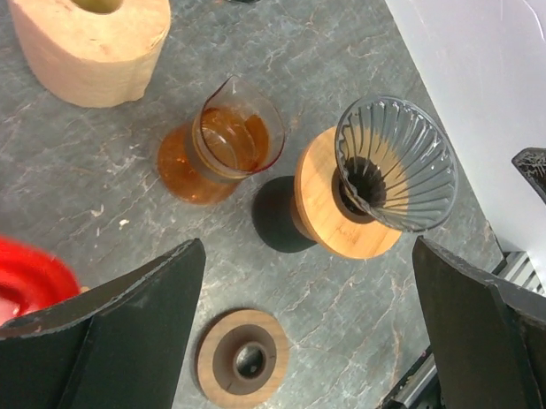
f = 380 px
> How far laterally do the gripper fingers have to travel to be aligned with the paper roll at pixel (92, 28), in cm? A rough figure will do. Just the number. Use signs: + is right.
-16
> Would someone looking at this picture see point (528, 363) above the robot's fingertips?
no
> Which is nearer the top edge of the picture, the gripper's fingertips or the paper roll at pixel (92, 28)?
the paper roll at pixel (92, 28)
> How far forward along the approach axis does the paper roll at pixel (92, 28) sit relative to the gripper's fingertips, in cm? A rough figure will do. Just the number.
19
